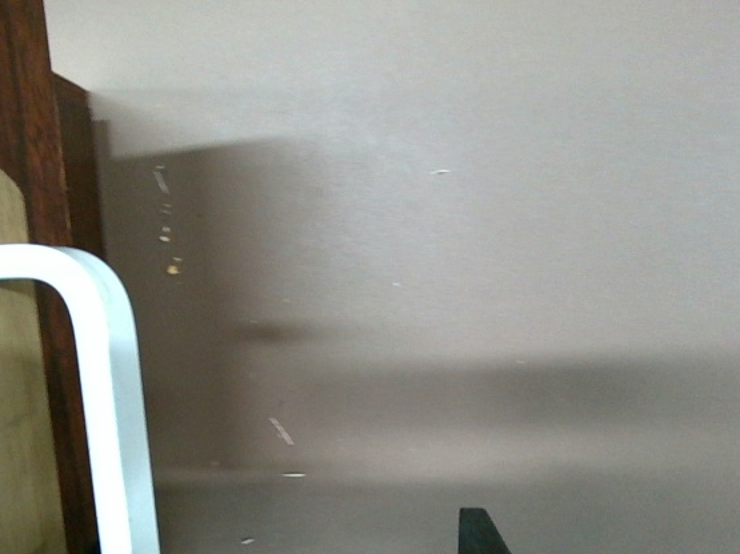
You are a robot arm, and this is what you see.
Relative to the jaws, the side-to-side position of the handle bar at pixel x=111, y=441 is 0.038 m to the left.
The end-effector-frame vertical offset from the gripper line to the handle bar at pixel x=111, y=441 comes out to 0.042 m up.
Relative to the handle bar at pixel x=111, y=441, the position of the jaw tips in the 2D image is lower.
